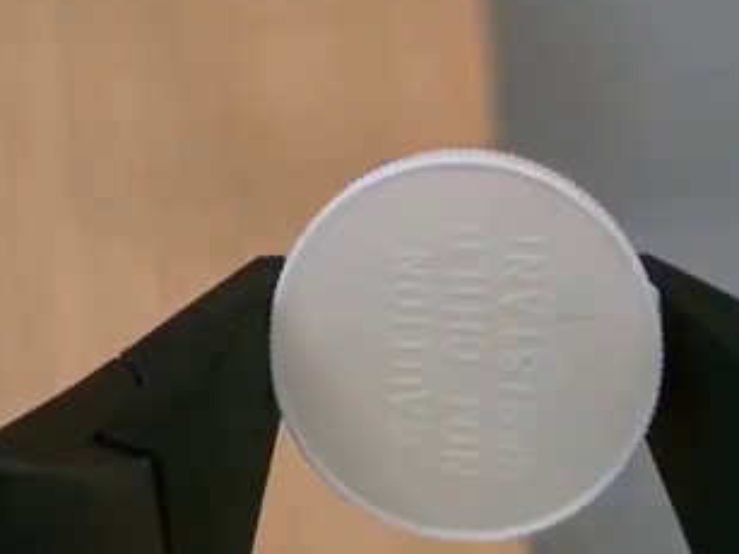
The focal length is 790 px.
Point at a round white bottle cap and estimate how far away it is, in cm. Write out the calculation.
Pixel: (468, 338)
Opposite edges: (273, 345), (660, 345)
Apparent size = 660 - 273 = 387 px
Real size ≈ 4.4 cm
Distance = focal length · real size / apparent size = 790 · 4.4 / 387 = 9.0 cm
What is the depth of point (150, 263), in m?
0.20
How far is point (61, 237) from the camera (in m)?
0.20
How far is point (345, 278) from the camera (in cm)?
9.1
